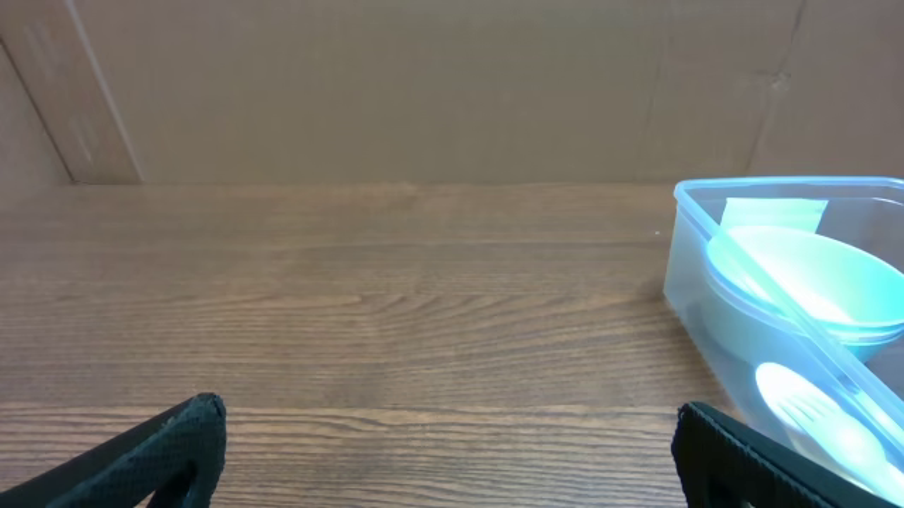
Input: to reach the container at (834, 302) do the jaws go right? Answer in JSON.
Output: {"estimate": true}
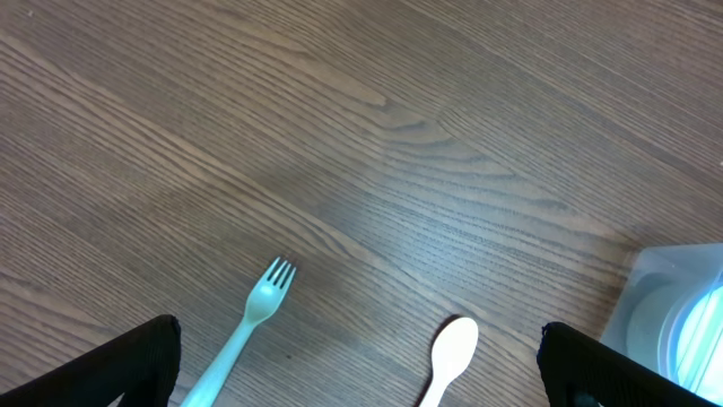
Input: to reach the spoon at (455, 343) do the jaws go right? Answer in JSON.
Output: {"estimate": true}
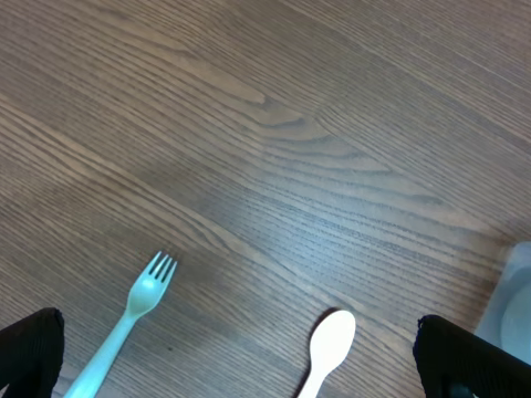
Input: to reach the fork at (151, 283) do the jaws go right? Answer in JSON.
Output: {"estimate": false}
